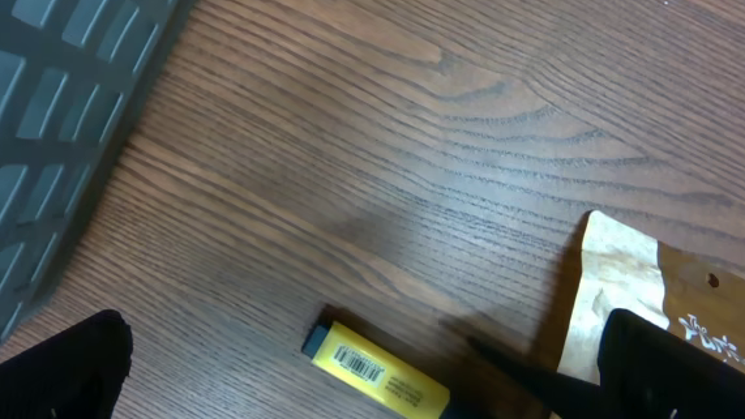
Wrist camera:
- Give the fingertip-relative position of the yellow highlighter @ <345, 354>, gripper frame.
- Left by 0.6 centimeters; down by 10.8 centimeters; forward by 9.2 centimeters.
